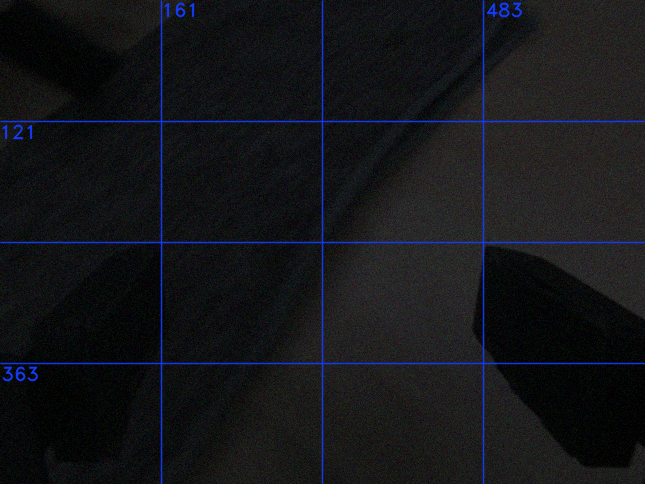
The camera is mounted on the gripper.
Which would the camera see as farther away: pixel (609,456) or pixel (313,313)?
pixel (313,313)
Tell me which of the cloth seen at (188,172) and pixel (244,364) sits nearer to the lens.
pixel (244,364)
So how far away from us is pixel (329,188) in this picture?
about 16.3 centimetres
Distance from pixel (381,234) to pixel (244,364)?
about 6.3 centimetres
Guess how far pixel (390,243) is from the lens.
about 15.3 centimetres
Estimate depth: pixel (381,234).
about 15.4 centimetres
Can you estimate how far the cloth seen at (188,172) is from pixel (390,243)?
about 8.2 centimetres
